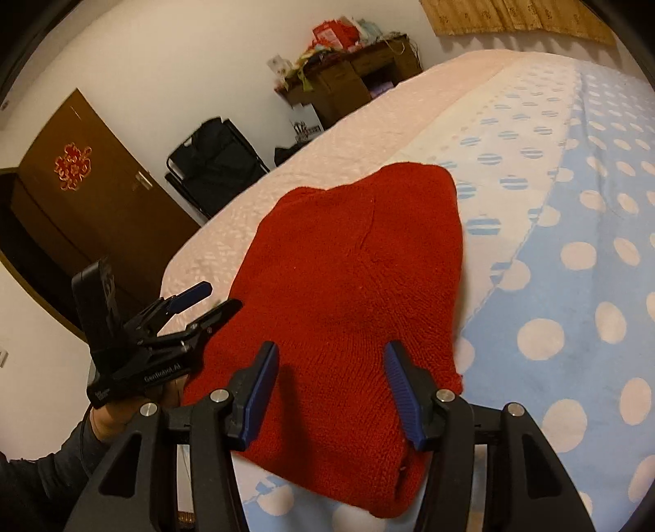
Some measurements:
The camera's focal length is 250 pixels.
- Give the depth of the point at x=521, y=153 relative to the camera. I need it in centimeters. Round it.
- It's roughly 19 centimeters from the lens.
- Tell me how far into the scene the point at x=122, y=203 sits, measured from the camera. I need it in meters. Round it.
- Looks like 1.23 meters.
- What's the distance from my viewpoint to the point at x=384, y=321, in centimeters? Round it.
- The camera is 12 centimeters from the point at x=384, y=321.
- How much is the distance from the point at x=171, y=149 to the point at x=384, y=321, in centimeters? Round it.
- About 196 centimeters, straight-line.
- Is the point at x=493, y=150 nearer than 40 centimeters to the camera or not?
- yep
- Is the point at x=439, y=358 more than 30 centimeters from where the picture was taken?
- nope
